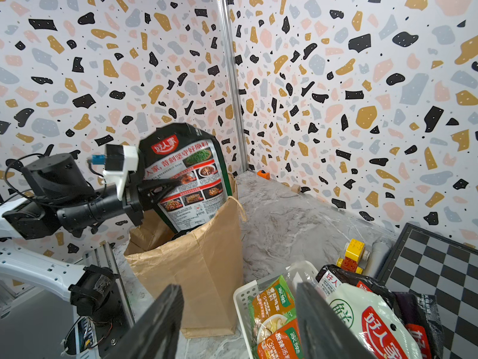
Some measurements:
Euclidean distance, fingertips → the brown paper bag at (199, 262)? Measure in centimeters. Something like 28.4 cm.
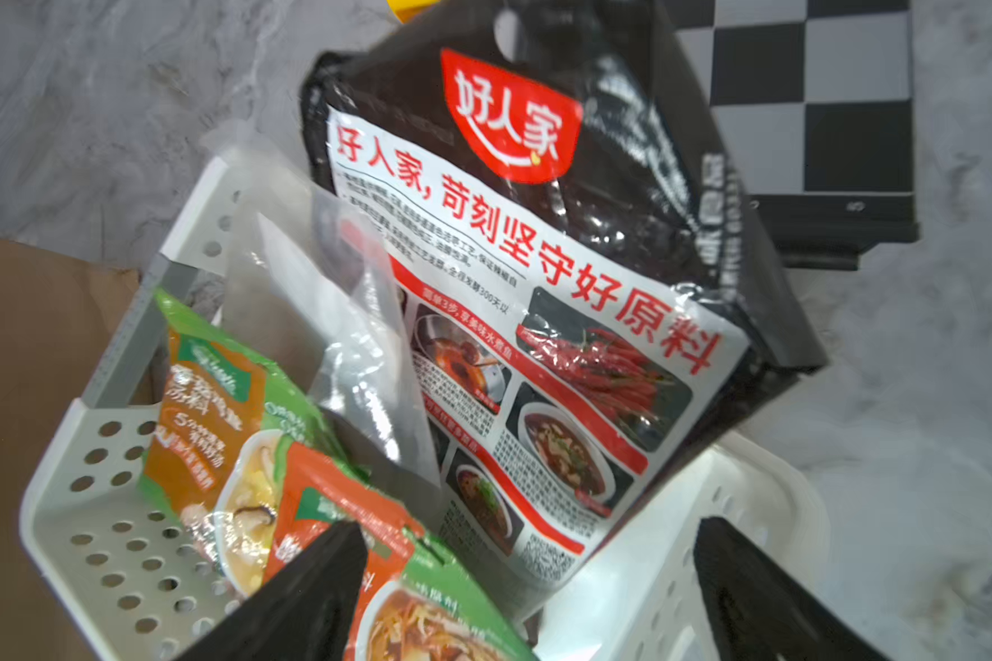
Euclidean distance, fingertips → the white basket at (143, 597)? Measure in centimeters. Something like 21.3 cm.
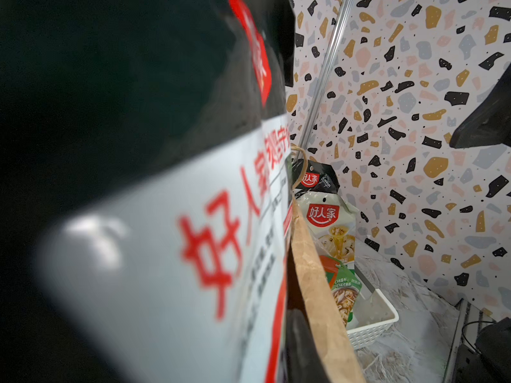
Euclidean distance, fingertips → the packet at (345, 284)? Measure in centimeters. Something like 33.4 cm.
